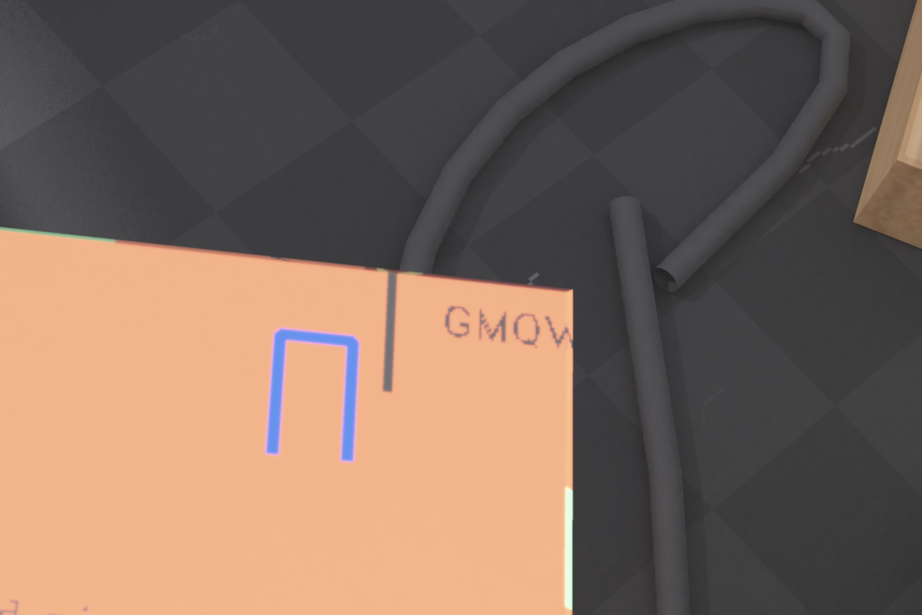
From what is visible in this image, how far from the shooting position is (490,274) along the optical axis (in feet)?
1.42

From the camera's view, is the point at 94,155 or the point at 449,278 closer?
the point at 449,278

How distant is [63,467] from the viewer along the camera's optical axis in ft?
0.68

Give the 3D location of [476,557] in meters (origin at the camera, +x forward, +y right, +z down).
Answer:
(0.209, 0.001, 0.023)

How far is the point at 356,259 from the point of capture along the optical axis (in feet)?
1.41

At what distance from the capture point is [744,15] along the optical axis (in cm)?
46.8

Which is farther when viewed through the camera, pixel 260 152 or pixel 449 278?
pixel 260 152

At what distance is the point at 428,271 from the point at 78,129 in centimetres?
7.2

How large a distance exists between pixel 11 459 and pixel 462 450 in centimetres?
4.2

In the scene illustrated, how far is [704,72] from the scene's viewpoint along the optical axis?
46.3 cm

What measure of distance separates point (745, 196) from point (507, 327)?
23.1cm

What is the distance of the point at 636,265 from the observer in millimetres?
433

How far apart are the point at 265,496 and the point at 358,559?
1.0 centimetres

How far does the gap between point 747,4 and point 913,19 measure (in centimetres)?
3.7

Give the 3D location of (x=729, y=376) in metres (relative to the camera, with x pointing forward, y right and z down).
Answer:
(0.433, 0.051, 0.013)

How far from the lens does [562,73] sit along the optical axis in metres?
0.45

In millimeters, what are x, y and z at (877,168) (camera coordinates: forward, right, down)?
(449, 83, -28)

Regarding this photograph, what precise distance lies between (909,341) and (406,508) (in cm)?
25.1

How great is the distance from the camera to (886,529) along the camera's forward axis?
424 mm

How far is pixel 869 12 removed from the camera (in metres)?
0.48
